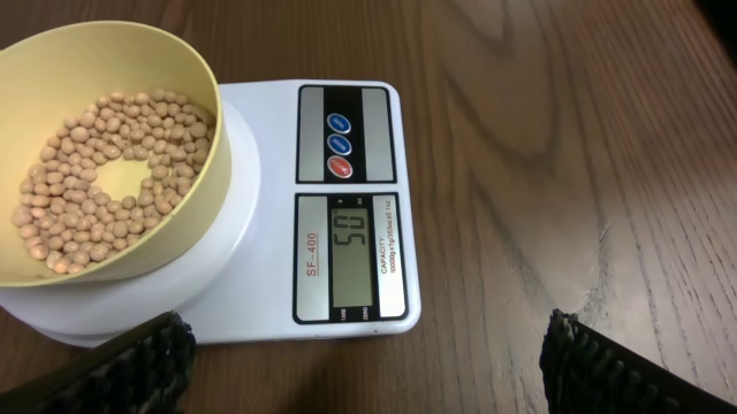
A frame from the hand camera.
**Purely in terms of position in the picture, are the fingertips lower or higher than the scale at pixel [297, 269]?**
Lower

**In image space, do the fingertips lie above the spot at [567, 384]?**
Yes

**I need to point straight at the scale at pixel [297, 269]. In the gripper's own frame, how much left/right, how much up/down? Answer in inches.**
Left by 1.4 in, then down by 1.5 in

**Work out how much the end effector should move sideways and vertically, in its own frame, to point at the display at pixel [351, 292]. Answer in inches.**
Left by 0.3 in, then down by 1.8 in

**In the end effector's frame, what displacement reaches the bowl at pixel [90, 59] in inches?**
Left by 5.3 in, then up by 2.3 in, then forward by 4.8 in

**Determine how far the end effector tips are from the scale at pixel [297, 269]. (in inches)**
3.8 in

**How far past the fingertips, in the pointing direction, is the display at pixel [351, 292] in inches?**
3.0 in

